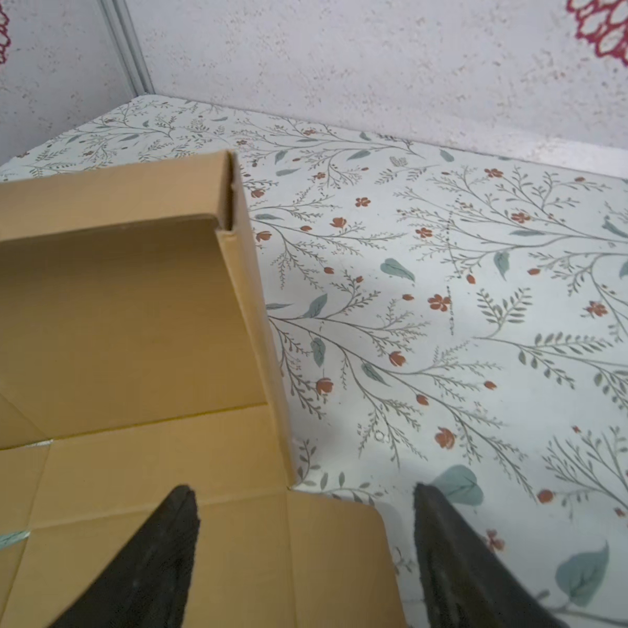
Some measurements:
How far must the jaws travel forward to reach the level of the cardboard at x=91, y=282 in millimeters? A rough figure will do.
about 72 mm
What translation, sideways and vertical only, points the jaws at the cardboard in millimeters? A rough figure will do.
left by 90 mm / up by 31 mm
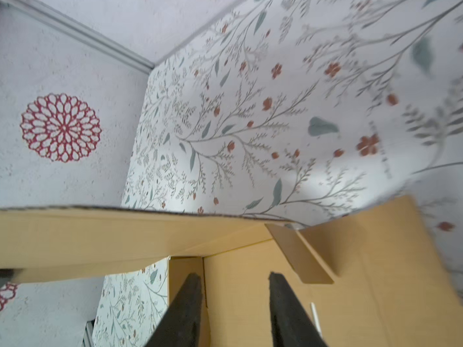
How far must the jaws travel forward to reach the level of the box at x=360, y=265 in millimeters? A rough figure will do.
about 54 mm
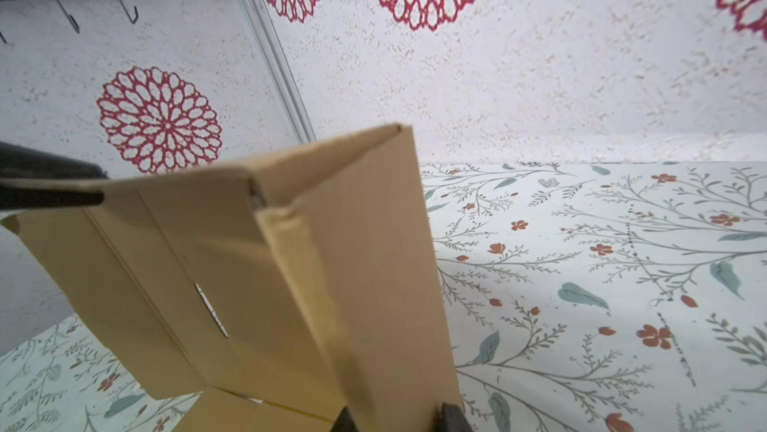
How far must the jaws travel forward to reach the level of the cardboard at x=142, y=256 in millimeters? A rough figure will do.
about 76 mm
